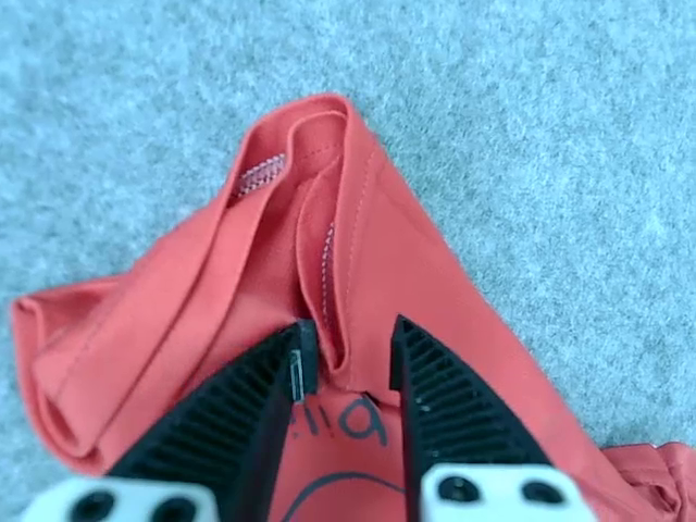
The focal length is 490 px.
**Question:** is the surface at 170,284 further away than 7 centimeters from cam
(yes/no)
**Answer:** Yes.

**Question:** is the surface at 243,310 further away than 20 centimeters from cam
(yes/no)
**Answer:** No.

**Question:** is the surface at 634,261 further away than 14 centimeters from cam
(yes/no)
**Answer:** Yes.

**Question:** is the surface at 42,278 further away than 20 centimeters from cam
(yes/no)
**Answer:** No.

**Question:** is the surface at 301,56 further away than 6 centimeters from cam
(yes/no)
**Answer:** Yes.

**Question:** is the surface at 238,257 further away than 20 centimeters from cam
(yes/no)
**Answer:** No.

